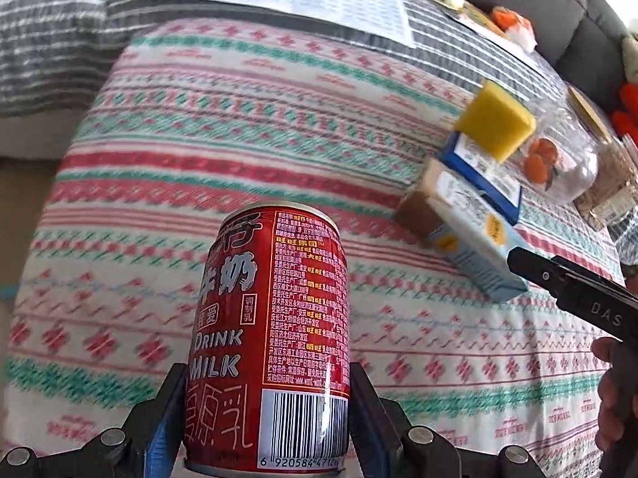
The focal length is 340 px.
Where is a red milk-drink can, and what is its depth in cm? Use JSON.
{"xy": [273, 337], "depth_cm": 8.4}
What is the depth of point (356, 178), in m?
0.244
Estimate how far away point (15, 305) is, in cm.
16.6
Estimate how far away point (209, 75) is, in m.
0.255
